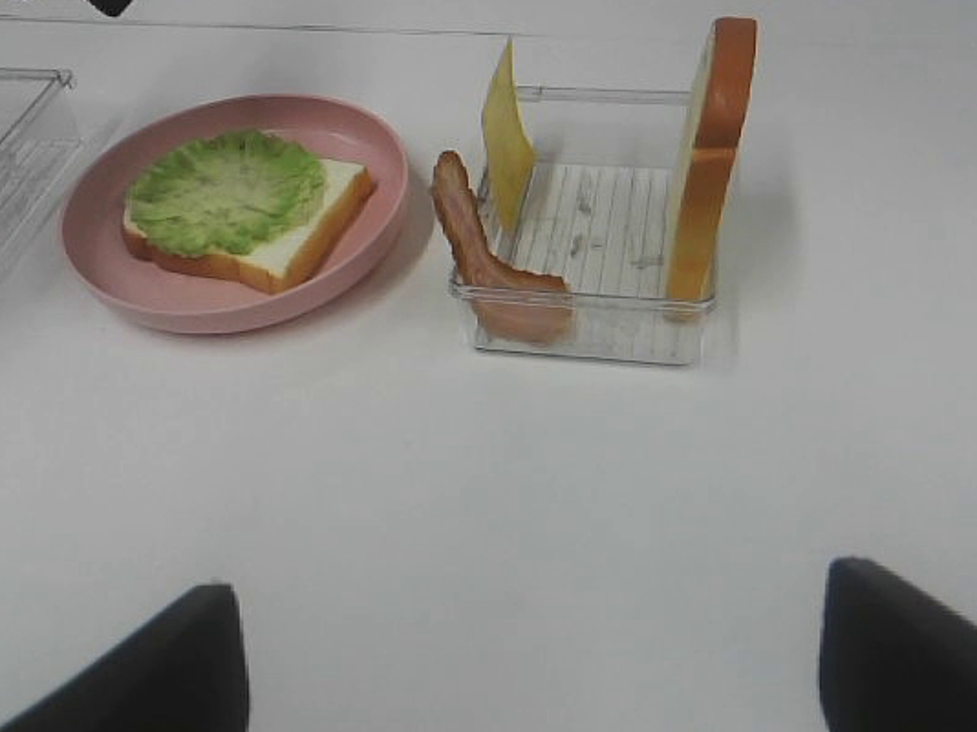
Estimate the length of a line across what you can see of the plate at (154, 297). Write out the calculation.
Actual size ~ 20.2 cm
Opposite edges: (63, 214), (403, 214)
Size in pixels = 403 - 63 = 340 px
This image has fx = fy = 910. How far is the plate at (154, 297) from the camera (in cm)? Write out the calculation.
Distance = focal length * actual size / size in pixels = 910 * 20.2 / 340 = 54.1 cm
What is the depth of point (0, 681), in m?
0.382
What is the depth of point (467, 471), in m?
0.439
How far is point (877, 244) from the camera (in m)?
0.529
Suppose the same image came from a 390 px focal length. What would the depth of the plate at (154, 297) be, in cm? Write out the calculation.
Distance = focal length * actual size / size in pixels = 390 * 20.2 / 340 = 23.2 cm
